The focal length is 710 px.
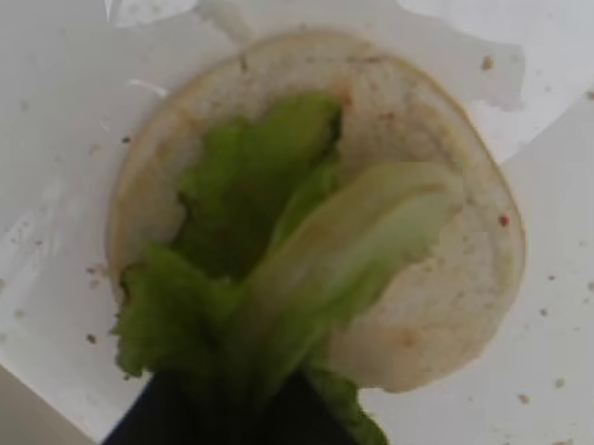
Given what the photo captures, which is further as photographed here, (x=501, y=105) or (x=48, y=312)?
(x=48, y=312)

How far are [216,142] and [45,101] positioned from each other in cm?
4.2

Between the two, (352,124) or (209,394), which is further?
(352,124)

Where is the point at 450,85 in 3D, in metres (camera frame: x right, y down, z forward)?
(0.031, -0.028, 0.151)

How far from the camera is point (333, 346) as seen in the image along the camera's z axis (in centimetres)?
16.8

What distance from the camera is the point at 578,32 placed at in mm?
145

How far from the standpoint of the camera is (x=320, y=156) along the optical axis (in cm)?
14.2

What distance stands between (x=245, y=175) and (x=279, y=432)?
6.1cm

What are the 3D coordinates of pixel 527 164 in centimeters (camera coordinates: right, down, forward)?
(4.9, -1.3, 15.9)

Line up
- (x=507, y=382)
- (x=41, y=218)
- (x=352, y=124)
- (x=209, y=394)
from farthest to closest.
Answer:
1. (x=507, y=382)
2. (x=41, y=218)
3. (x=352, y=124)
4. (x=209, y=394)

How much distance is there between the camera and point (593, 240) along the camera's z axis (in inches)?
6.57

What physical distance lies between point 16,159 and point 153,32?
0.045m

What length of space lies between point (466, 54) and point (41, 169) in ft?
0.317

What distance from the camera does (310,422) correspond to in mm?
93

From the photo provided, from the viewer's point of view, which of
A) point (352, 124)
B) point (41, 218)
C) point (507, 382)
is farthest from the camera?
point (507, 382)

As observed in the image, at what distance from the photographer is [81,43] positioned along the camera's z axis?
147mm

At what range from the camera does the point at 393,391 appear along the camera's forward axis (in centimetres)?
17.3

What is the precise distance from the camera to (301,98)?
0.467ft

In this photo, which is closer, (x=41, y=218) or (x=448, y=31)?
(x=448, y=31)

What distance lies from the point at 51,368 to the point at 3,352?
0.044ft

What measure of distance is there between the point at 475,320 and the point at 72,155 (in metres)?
0.098

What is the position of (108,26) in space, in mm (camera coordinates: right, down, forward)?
(-39, -41, 145)

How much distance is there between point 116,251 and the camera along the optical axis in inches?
6.33
